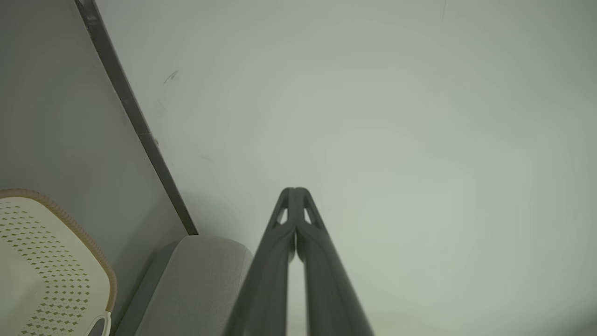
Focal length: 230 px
Question: depth of the spot at 418,205
Use inches.
Answer: 36.4 in

Question: In this picture, how far from the camera is the spot at 426,18? Use inches.
Answer: 22.8 in

Question: How far from the spot at 290,165 is the spot at 124,125? Use inches.
Answer: 22.4 in

